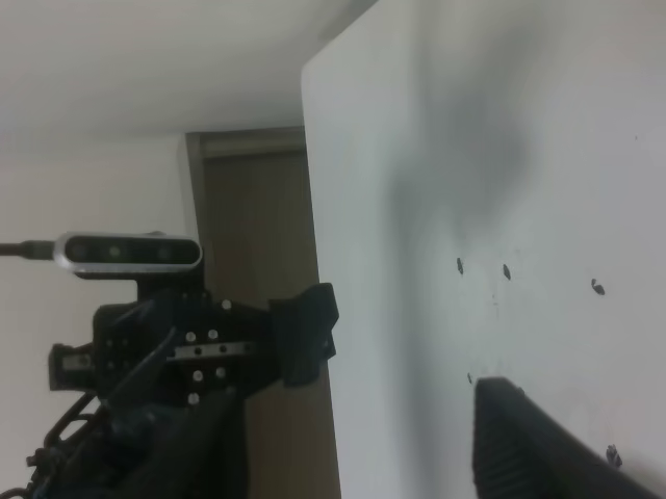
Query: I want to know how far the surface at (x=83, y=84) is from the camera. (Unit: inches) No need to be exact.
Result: Roughly 28 in.
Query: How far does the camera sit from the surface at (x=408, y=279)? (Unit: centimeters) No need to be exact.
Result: Its depth is about 56 cm.
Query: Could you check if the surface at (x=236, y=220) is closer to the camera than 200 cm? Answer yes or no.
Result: yes
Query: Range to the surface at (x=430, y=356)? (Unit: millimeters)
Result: About 523 mm from the camera.
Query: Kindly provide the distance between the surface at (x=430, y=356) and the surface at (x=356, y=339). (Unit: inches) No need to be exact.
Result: It's about 9 in.
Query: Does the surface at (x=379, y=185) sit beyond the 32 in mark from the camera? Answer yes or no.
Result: no
